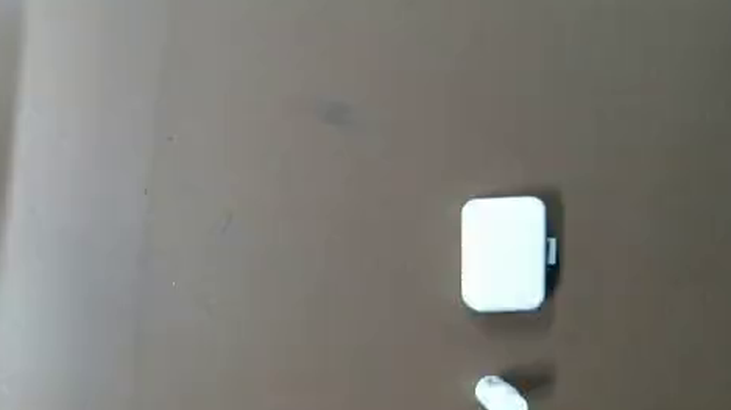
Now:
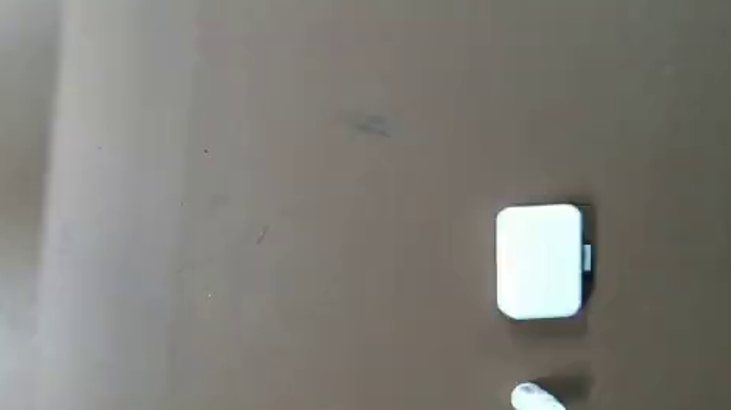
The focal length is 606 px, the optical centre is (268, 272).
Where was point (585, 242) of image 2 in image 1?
[549, 235]
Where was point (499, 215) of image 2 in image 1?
[464, 207]
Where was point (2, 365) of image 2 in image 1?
out of view
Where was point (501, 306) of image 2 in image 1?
[464, 298]
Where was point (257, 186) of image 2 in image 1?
[222, 176]
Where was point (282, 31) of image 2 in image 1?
[248, 21]
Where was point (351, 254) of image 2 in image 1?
[315, 246]
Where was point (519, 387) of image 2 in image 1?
[483, 380]
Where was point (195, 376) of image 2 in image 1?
[159, 365]
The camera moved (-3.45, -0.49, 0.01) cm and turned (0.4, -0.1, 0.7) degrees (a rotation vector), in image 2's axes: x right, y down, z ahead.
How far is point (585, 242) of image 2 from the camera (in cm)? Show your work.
Same point in image 1: (549, 235)
Lens distortion: small
Corrected for the turn = (549, 235) rotated by (-0.4, 0.1, -0.7) degrees = (550, 236)
Parallax in x = 550 - 585 = -35 px
Pixels from centre = 550 - 268 = 282 px
Depth = (focal length * move right - pixels from centre * move ahead) / parallax = (606 * (-3.45) - 282 * 0.01) / (-35) = (-2090.7 - 2.82) / (-35) = -2093.52 / (-35) = 59.8 cm
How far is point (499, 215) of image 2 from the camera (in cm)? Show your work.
Same point in image 1: (464, 207)
Lens distortion: small
Corrected for the turn = (464, 207) rotated by (-0.4, 0.1, -0.7) degrees = (464, 209)
Parallax in x = 464 - 499 = -35 px
Pixels from centre = 464 - 268 = 196 px
Depth = (focal length * move right - pixels from centre * move ahead) / parallax = (606 * (-3.45) - 196 * 0.01) / (-35) = (-2090.7 - 1.96) / (-35) = -2092.66 / (-35) = 59.8 cm
